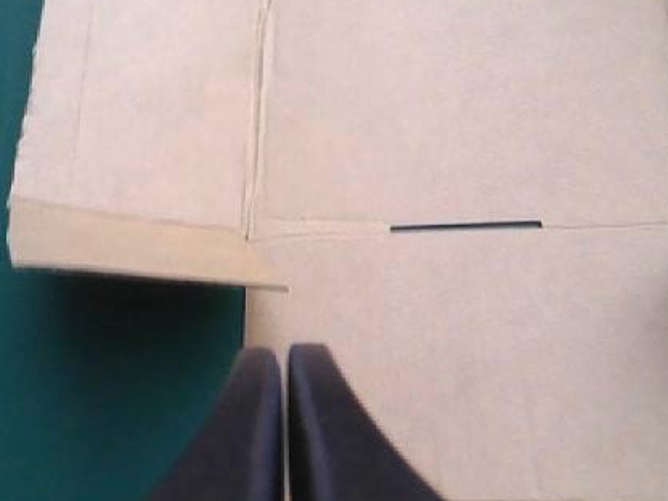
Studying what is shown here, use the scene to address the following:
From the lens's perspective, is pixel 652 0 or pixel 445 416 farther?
pixel 652 0

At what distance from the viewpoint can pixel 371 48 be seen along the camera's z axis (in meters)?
0.359

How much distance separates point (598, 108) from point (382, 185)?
94 mm

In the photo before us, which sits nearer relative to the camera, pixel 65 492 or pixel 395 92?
pixel 65 492

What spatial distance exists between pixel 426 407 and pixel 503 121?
125 mm

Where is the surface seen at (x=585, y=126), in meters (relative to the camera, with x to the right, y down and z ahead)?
(0.103, -0.052, 0.335)

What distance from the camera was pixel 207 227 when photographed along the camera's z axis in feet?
1.086

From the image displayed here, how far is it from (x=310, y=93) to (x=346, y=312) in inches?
4.07

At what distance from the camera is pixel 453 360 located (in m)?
0.303

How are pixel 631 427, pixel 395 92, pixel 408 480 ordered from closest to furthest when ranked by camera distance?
1. pixel 408 480
2. pixel 631 427
3. pixel 395 92

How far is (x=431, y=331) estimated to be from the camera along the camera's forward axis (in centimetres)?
30.8

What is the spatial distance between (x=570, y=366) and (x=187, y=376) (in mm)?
142

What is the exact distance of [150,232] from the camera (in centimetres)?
31.7

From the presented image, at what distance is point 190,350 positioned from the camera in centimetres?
31.3

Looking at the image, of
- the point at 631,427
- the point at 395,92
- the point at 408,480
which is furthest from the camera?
the point at 395,92

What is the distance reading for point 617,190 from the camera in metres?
0.323

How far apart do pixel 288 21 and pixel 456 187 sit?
0.115 metres

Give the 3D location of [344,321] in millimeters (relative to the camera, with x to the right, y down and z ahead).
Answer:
(4, 28, 312)

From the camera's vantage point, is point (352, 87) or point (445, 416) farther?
point (352, 87)

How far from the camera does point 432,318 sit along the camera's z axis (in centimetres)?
31.0

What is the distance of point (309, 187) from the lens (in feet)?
1.099

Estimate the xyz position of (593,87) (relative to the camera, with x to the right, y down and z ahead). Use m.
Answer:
(0.109, -0.069, 0.341)

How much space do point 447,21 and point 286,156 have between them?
0.098 meters
